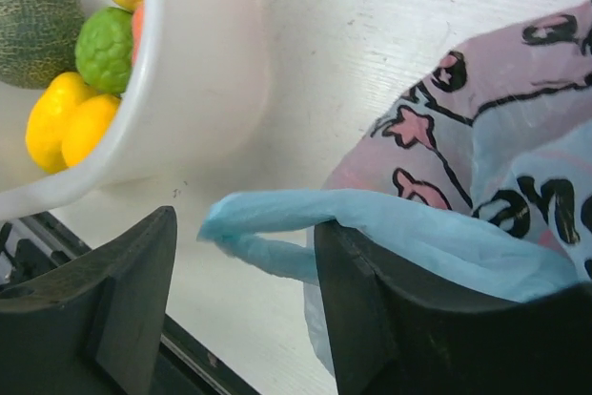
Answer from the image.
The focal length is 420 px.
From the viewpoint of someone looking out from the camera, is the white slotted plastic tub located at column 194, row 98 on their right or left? left
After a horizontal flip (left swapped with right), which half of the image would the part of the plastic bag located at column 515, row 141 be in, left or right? left
